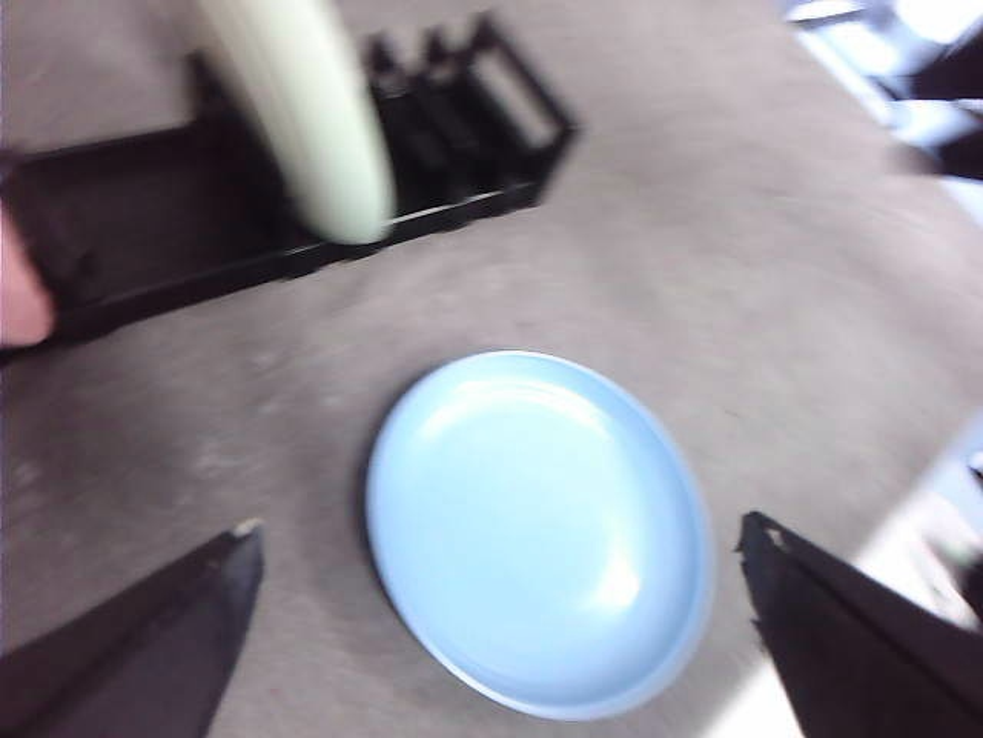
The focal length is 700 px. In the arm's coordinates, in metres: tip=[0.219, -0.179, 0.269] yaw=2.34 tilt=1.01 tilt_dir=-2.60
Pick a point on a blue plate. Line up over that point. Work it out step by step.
Blue plate: pixel (538, 531)
Where the gripper would land: (325, 735)
Offset right in the image ≈ 0.104 m
Offset up in the image ≈ 0.106 m
Image right, in the arm's axes = (cos(yaw), sin(yaw)) = (cos(2.34), sin(2.34)) = (-0.696, 0.718)
Image up, in the arm's axes = (-sin(yaw), cos(yaw)) = (-0.718, -0.696)
Move = offset right · image right + offset up · image up = 0.104 · (-0.696, 0.718) + 0.106 · (-0.718, -0.696) = (-0.148, 0.001) m
Goal = tip + move = (0.219, -0.179) + (-0.148, 0.001) = (0.071, -0.178) m
Length of the move = √((-0.148)² + 0.001²) = 0.148 m
Lined up to begin with (within 0.02 m)? 0.148 ≥ 0.02, so no
